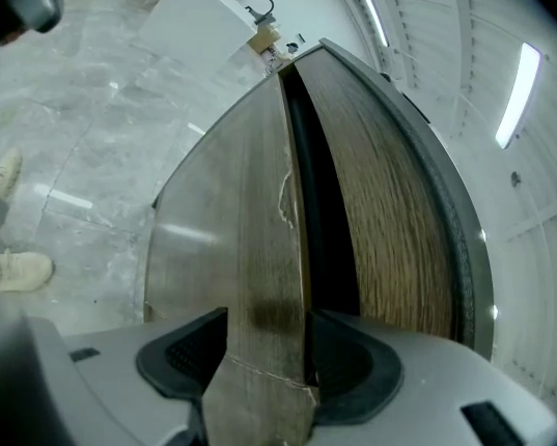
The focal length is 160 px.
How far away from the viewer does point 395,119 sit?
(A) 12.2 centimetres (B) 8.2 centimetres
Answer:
B
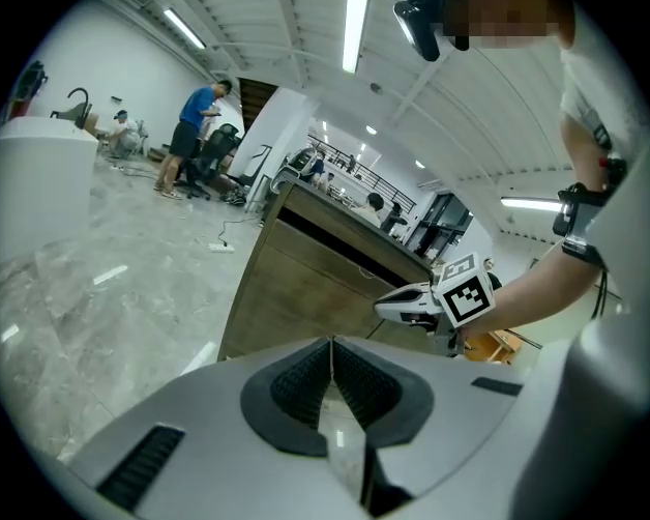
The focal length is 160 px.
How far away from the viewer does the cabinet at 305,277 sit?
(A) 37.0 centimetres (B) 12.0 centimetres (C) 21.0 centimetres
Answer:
A
